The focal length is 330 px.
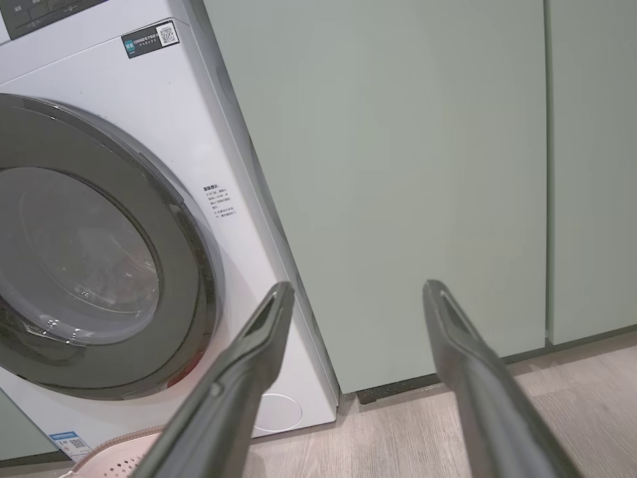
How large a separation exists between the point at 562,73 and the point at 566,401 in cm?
58.2

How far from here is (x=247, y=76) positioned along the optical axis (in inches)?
17.81

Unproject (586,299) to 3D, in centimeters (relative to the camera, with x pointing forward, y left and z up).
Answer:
(54.6, -50.6, -11.3)

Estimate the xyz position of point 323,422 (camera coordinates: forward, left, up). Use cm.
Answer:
(66.2, -1.0, -39.0)

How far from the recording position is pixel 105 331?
2.060 ft

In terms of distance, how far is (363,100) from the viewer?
45.4 cm

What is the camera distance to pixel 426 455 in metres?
0.553

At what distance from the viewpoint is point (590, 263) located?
520 mm

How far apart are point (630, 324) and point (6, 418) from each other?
1.335 m

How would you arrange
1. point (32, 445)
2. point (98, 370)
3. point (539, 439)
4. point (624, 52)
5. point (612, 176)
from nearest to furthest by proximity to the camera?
point (539, 439) → point (624, 52) → point (612, 176) → point (98, 370) → point (32, 445)

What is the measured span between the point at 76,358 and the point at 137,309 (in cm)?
13.6

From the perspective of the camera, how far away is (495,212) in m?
0.499

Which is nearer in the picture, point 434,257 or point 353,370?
point 434,257

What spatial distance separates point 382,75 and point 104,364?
65.0 centimetres

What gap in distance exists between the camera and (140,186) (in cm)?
47.1

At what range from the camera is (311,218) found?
1.692 feet

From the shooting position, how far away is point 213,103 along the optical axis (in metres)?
0.463

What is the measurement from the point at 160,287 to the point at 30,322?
0.278 m

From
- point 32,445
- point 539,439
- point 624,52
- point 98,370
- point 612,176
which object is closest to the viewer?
point 539,439

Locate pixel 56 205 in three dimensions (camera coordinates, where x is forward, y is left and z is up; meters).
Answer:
(0.528, 0.390, 0.049)

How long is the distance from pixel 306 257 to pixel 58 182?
366 millimetres

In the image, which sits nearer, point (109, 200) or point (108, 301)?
point (109, 200)

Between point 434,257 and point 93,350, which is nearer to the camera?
point 434,257
